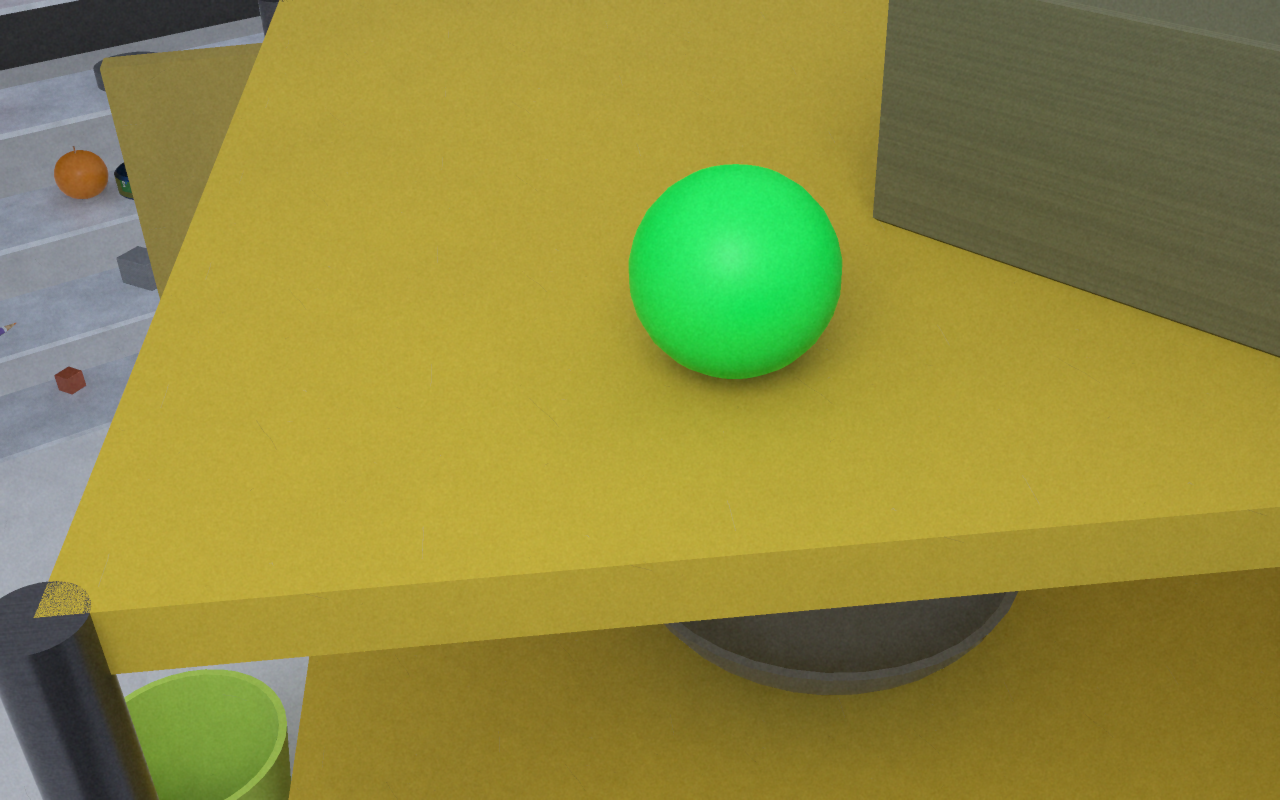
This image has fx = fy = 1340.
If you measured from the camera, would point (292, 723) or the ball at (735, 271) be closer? The ball at (735, 271).
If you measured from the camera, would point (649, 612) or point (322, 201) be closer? Point (649, 612).
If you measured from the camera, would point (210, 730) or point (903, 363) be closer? Point (903, 363).
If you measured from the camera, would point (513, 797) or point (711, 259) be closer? Point (711, 259).
